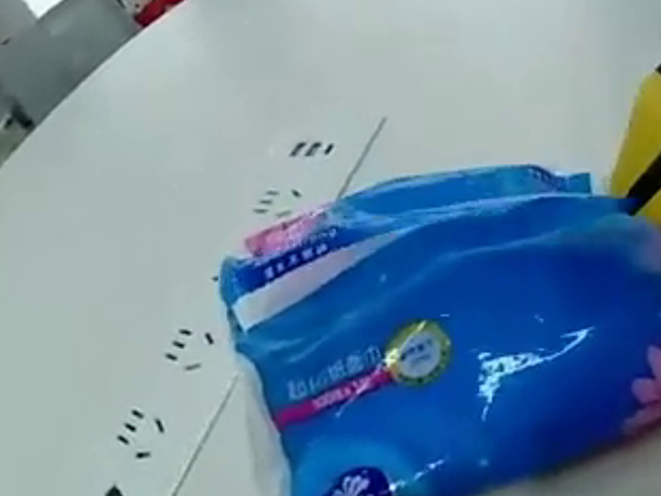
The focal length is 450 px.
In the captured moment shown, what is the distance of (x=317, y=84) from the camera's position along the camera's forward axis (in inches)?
11.94

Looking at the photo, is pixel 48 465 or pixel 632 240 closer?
pixel 632 240

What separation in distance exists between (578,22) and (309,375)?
1.060ft

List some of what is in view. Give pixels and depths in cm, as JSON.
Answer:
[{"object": "blue pack", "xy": [471, 349], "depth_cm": 10.3}, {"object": "white bench", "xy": [22, 349], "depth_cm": 23.1}]

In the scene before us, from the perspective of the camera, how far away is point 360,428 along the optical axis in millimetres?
106

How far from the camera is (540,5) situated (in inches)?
11.97

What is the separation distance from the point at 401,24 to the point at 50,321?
0.34 metres

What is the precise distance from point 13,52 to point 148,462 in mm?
1511

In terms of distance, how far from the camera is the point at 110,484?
150 mm

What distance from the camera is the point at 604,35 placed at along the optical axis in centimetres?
25.2

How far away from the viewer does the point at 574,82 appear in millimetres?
222

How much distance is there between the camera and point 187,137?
319 millimetres

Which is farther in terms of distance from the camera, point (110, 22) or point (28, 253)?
point (110, 22)

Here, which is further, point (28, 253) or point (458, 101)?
point (28, 253)

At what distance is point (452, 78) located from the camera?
0.26 m

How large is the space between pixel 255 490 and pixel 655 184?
6.20 inches

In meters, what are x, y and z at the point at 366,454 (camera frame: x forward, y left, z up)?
(0.103, -0.009, -0.050)

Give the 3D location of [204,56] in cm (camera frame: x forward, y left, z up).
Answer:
(45.2, 13.4, 21.3)
